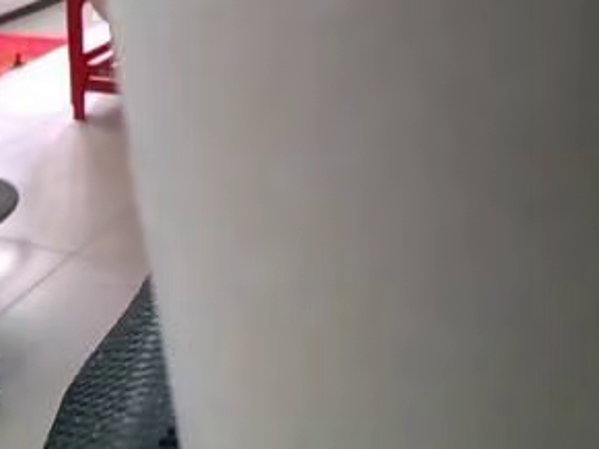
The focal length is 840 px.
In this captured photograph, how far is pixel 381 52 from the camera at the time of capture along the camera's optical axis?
0.051 meters

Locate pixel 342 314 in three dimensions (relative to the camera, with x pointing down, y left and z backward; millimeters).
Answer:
(6, -3, -58)

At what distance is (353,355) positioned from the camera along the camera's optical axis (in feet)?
0.194

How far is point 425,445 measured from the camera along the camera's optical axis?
2.42 inches

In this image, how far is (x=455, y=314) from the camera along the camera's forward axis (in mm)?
56

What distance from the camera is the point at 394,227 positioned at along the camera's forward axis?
55 mm

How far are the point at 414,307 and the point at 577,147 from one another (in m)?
0.015

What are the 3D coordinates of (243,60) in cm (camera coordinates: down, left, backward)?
(-1.1, 0.4, -5.4)

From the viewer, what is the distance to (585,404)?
0.188ft

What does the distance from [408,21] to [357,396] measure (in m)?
0.027

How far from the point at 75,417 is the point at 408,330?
0.108 ft

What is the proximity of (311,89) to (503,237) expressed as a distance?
0.051 feet

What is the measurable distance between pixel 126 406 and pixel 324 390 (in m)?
0.020

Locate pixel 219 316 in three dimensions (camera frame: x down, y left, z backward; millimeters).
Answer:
(7, 6, -63)

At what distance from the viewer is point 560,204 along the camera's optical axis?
52 mm

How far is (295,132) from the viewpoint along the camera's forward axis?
5.4cm

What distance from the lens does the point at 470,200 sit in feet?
0.173
